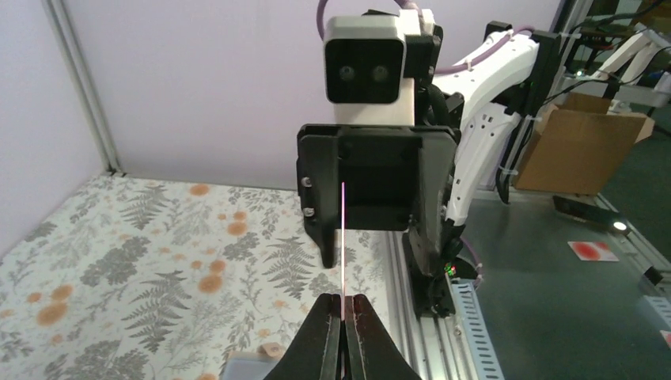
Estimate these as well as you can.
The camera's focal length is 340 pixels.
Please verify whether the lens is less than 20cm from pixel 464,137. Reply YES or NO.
NO
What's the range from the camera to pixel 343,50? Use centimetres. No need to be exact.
18
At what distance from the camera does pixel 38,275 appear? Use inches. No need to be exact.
23
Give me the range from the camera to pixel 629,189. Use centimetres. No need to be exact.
228
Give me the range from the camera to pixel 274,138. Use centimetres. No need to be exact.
85
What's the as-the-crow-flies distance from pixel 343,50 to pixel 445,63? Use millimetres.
633
